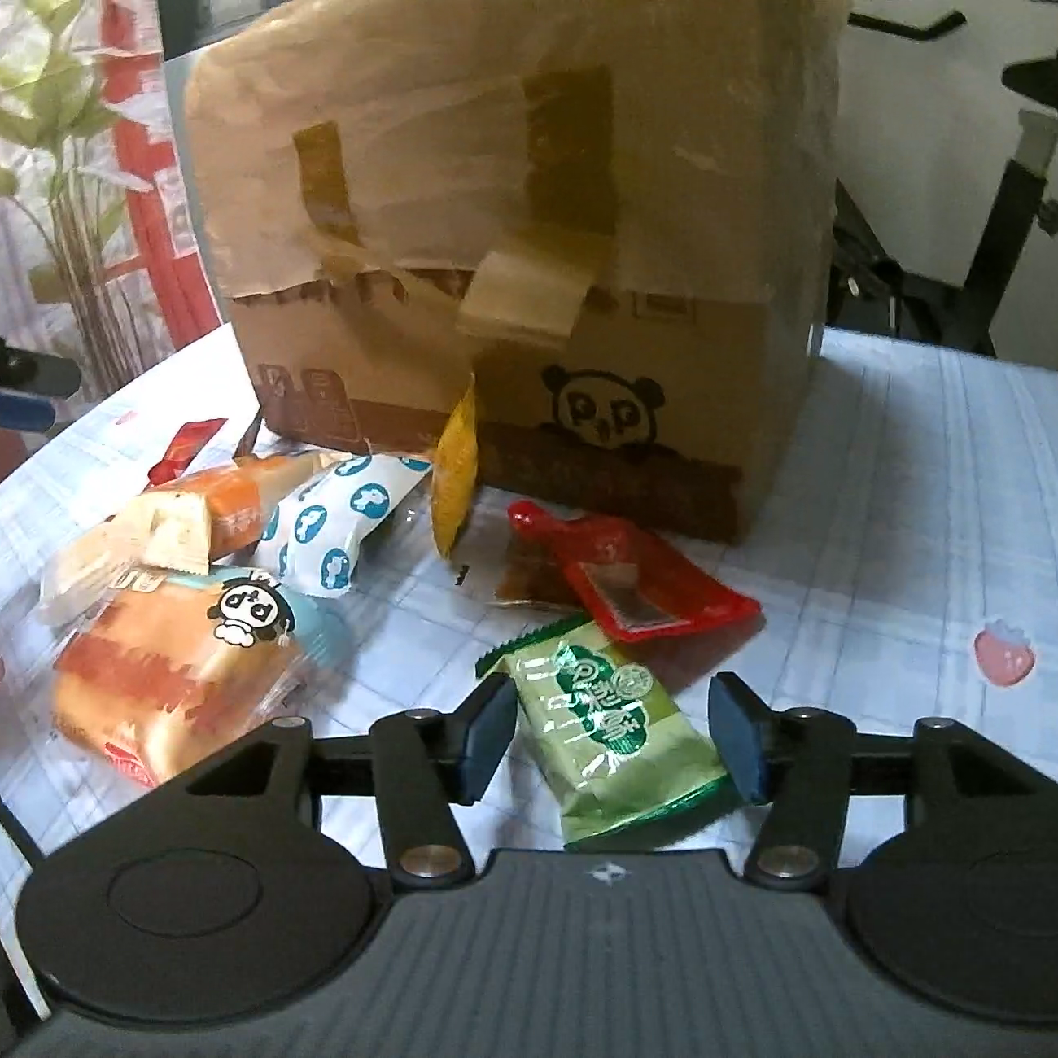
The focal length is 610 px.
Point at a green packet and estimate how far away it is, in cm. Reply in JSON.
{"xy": [619, 754], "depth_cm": 12.5}
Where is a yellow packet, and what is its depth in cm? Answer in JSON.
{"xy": [456, 449], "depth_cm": 21.0}
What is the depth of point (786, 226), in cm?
17.1
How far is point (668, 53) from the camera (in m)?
0.125
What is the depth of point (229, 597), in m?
0.168
